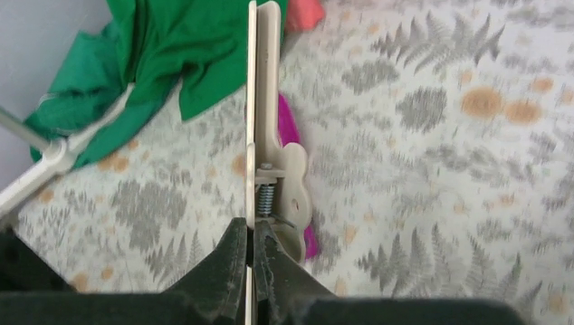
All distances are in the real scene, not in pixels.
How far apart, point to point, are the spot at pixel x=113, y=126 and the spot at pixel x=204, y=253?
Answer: about 11.9 in
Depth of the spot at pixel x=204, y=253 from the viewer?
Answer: about 19.0 in
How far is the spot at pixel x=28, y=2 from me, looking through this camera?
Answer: about 24.7 in
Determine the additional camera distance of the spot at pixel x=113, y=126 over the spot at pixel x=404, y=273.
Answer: about 10.1 in
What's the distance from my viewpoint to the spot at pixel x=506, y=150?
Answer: about 16.2 in
